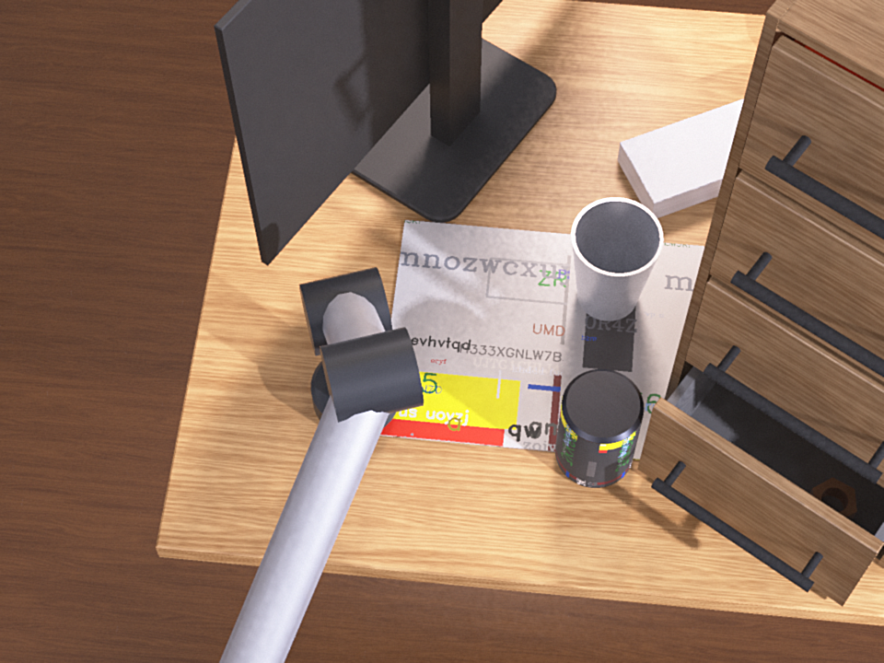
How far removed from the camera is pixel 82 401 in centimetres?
263.0

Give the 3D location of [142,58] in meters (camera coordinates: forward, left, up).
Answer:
(2.948, 0.537, 0.489)

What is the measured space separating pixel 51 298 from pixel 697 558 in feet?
4.960

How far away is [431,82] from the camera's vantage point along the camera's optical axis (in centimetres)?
164.5

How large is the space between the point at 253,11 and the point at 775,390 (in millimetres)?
525

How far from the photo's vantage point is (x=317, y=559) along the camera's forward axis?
1.305 m

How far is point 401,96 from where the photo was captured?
1608 mm

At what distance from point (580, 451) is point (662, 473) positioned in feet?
0.290

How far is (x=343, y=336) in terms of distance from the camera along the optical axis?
133.0cm

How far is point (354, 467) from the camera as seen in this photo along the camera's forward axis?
4.236 feet

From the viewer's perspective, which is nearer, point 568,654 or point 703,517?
point 703,517

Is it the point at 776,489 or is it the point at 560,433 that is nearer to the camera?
the point at 776,489

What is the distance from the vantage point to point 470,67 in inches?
64.90

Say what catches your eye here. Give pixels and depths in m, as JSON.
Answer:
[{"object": "cup", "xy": [614, 250], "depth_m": 1.629}]

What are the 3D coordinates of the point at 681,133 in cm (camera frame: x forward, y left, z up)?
(169.9, -24.8, 20.4)

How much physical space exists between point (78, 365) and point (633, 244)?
1.312 metres

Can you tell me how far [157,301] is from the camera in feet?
8.906
